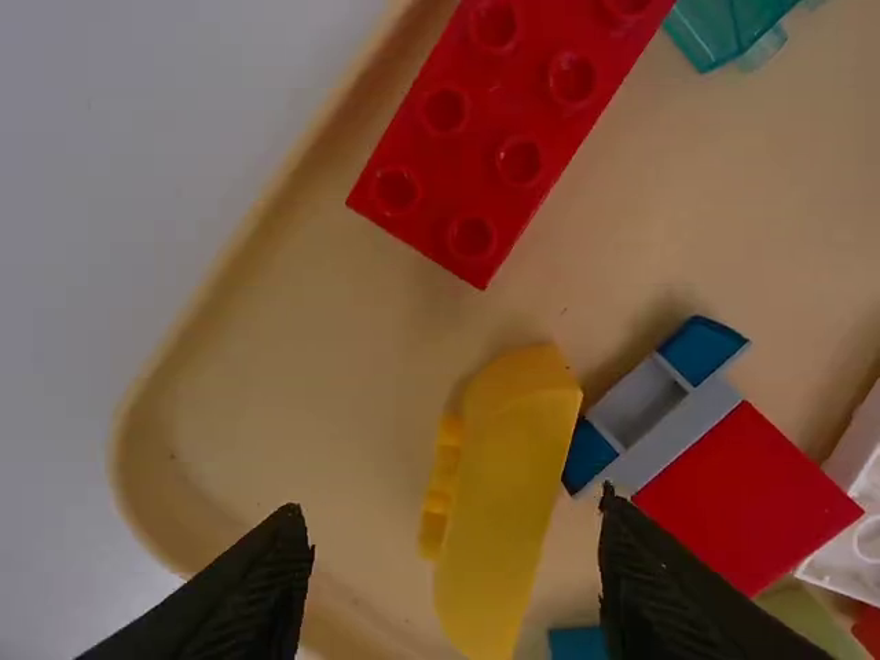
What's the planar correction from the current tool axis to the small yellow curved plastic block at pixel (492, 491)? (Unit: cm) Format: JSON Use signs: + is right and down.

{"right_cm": 0.7, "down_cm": 0.0}

